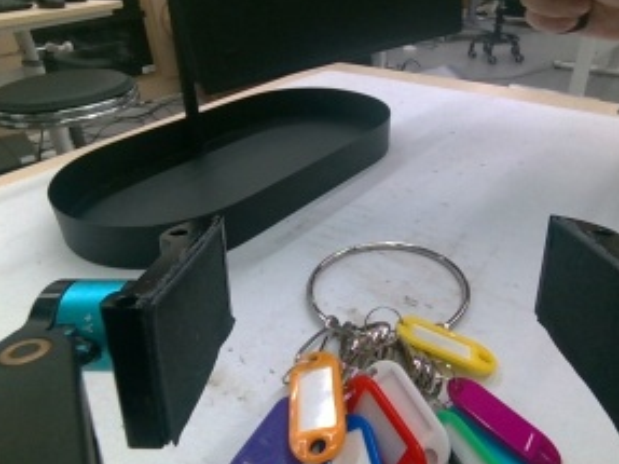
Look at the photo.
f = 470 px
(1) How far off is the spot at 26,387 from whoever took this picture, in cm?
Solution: Estimated at 5.9cm.
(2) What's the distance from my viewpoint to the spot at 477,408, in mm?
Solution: It's 172mm away.
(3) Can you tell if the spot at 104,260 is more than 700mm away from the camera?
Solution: no
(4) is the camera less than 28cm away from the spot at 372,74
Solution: no
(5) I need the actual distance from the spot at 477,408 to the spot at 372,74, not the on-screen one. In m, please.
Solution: That's roughly 0.603m.
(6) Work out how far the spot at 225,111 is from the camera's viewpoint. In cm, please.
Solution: The camera is 45.6cm from the spot at 225,111.
